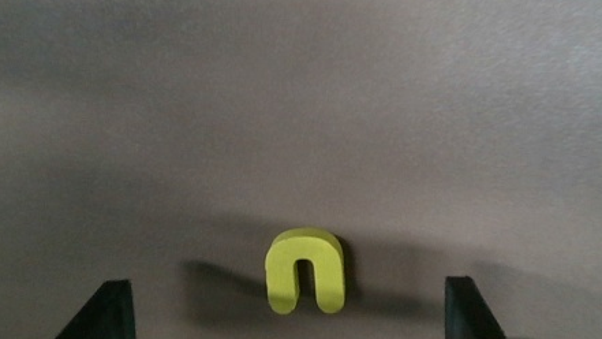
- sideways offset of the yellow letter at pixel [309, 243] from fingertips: Right by 6 mm
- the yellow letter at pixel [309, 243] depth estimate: 154 mm
